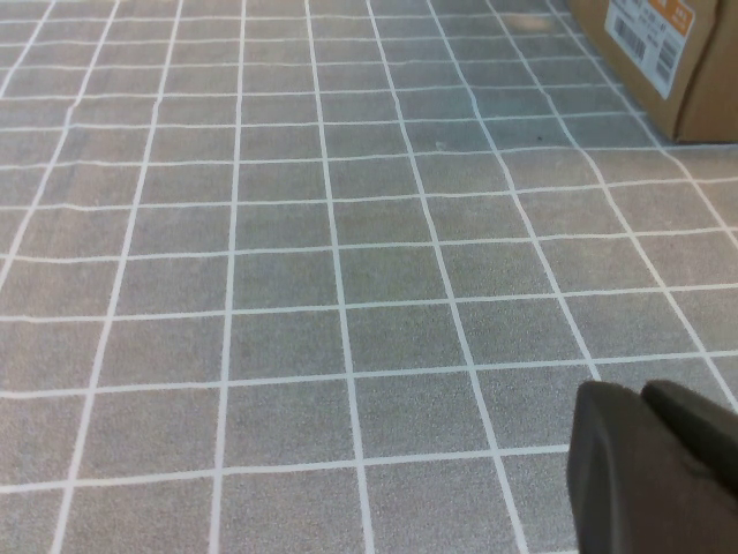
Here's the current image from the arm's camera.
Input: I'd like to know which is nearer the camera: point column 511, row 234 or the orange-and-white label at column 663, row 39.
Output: Point column 511, row 234.
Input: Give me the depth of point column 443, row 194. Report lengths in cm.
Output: 36.8 cm.
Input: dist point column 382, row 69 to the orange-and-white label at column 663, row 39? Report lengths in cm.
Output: 17.4 cm.
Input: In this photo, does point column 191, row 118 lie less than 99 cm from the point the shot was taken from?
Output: Yes.
